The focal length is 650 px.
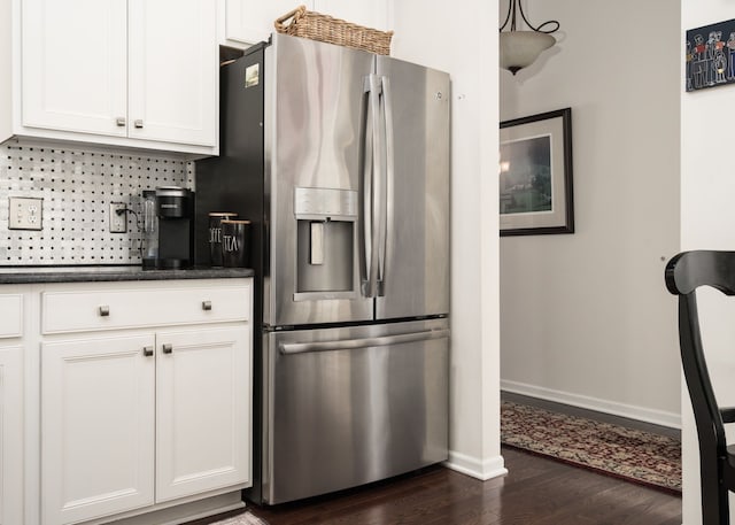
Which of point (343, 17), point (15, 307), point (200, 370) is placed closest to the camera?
point (15, 307)

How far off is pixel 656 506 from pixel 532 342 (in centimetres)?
188

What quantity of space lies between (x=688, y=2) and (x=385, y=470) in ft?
6.79

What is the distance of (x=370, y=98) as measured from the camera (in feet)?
8.73

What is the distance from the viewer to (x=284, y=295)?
2.46 meters

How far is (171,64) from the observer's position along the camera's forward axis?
2.55 metres

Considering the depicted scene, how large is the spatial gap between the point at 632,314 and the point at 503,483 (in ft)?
5.03

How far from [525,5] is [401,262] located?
2516 millimetres

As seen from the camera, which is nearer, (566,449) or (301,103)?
(301,103)

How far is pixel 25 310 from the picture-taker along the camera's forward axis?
200 centimetres

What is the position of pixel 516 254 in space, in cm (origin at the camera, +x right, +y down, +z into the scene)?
(102, -6, 446)

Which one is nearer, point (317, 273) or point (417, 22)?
point (317, 273)

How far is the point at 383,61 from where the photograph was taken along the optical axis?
272 cm

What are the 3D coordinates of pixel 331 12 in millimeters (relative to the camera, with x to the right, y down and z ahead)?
(-166, -1150, 2986)

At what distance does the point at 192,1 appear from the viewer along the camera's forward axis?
2.60 m

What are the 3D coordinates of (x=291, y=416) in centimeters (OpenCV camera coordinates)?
(-29, 58, 246)

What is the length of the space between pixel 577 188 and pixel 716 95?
2005mm

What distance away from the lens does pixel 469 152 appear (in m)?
2.94

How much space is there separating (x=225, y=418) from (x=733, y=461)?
1642 mm

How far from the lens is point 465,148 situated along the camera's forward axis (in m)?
2.96

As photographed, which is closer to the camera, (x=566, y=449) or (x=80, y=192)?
(x=80, y=192)

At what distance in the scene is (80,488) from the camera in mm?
2102

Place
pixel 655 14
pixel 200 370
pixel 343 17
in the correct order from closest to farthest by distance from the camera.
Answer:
1. pixel 200 370
2. pixel 343 17
3. pixel 655 14
